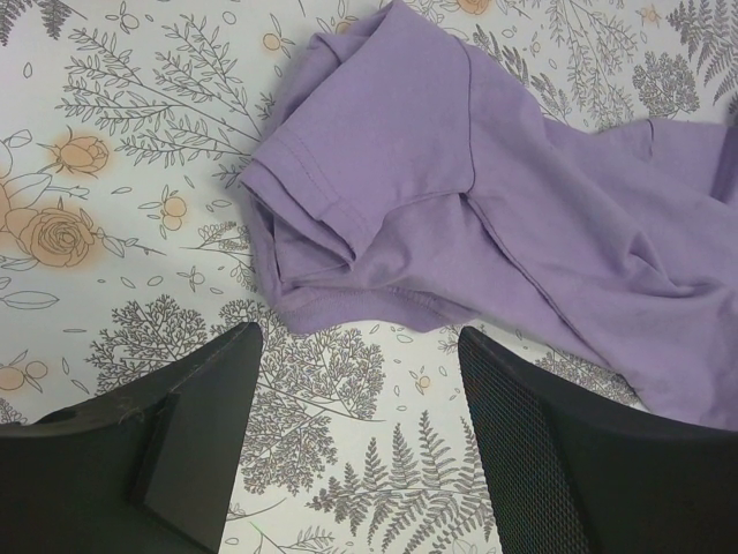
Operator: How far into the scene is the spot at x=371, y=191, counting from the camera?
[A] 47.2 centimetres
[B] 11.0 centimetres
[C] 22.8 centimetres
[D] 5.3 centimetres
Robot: C
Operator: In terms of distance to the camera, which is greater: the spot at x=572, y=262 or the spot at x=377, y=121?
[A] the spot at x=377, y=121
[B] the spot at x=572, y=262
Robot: B
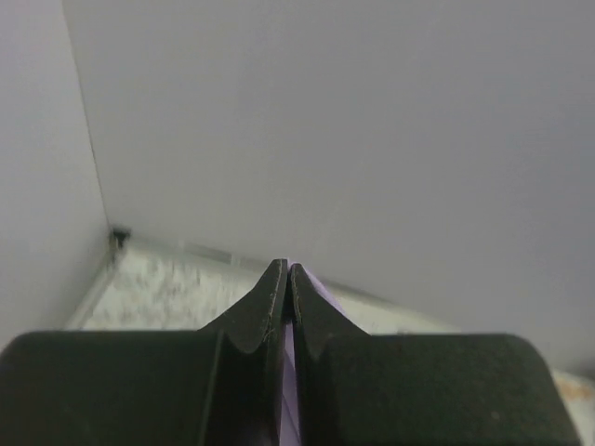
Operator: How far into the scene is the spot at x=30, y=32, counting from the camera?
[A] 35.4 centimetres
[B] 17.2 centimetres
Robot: A
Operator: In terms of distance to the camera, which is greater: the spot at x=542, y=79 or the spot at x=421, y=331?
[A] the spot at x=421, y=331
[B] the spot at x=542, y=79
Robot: A
